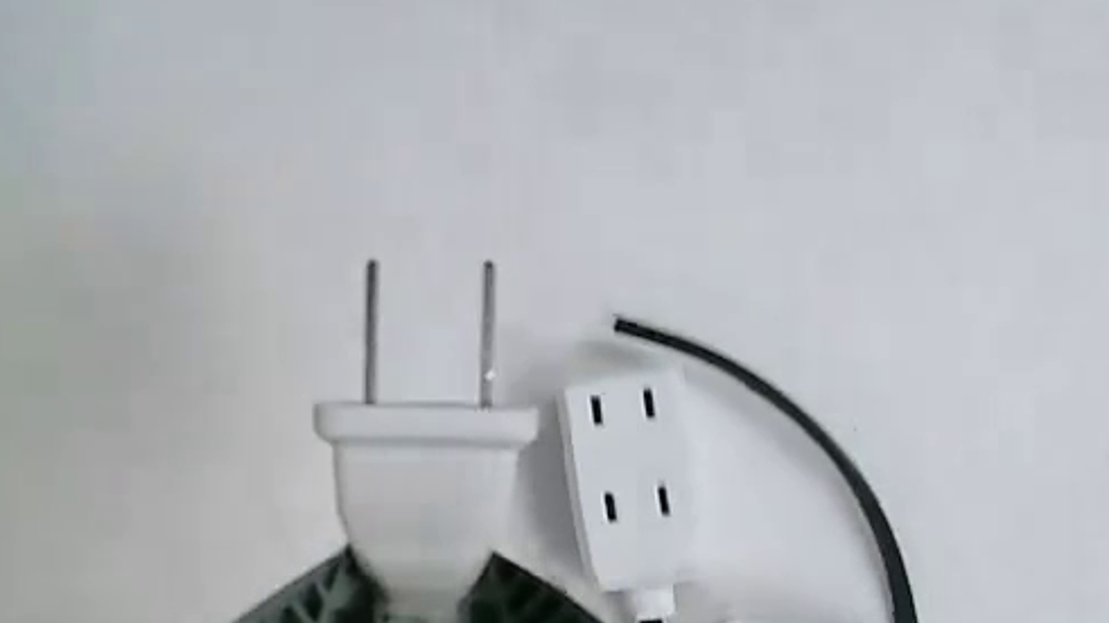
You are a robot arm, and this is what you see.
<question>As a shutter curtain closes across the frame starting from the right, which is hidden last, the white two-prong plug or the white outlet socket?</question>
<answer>the white two-prong plug</answer>
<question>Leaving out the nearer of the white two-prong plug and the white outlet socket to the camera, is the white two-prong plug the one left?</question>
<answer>no</answer>
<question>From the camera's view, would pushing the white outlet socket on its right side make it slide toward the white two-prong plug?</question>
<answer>yes</answer>
